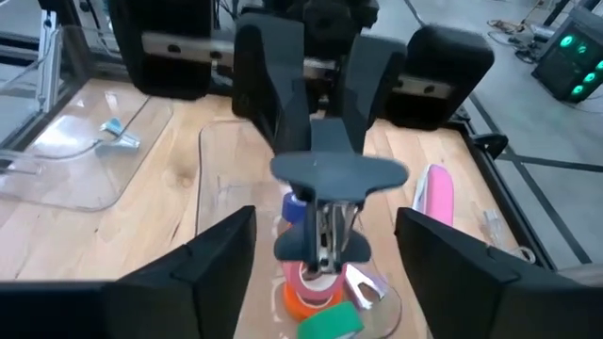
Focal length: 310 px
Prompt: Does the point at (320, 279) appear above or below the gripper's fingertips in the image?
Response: below

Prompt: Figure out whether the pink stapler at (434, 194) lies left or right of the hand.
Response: right

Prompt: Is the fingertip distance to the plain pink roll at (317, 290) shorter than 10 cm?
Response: no

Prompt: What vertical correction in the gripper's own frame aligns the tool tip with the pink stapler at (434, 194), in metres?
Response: 0.115 m down

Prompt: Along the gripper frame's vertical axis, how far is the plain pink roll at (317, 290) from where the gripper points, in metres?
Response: 0.161 m down

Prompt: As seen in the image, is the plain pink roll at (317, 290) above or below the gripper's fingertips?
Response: below

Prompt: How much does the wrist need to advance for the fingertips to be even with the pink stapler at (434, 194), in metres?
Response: 0.265 m

